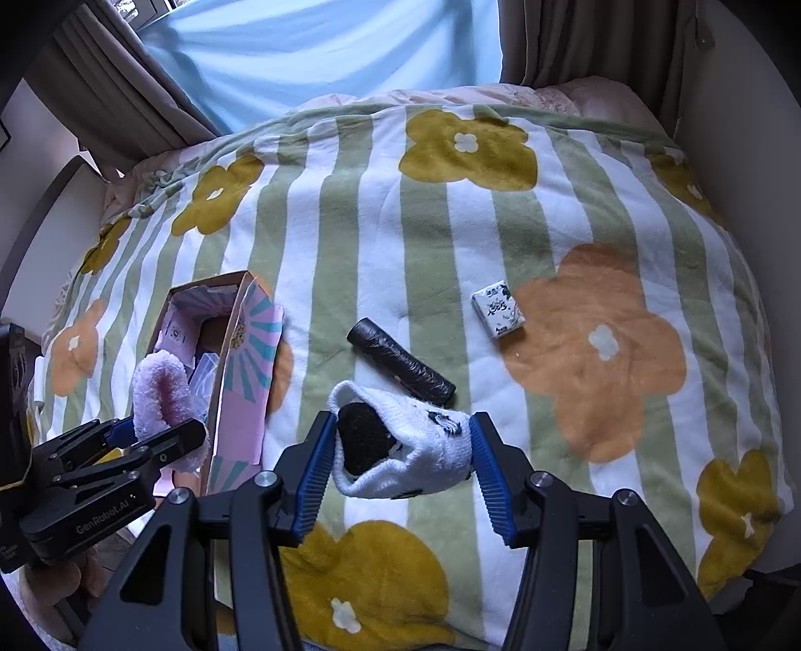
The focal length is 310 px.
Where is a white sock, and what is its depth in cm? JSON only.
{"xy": [432, 457], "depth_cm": 9.3}
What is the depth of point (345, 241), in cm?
43.9
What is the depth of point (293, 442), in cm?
34.7
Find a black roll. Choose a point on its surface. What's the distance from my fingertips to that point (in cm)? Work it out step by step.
Where the fingertips would meet: pixel (402, 426), depth ~ 12.9 cm
Black roll: pixel (421, 380), depth ~ 33.6 cm
Forward = object depth - fingertip depth = 33.6 - 12.9 = 20.7 cm
Right of the fingertips ~ 2.2 cm
Down from the fingertips ~ 0.7 cm
Total distance = sqrt(forward**2 + right**2 + down**2) = sqrt(20.7**2 + 2.2**2 + 0.7**2) = 20.8 cm
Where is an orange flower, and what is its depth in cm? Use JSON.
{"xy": [588, 346], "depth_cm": 32.0}
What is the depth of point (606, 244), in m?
0.33
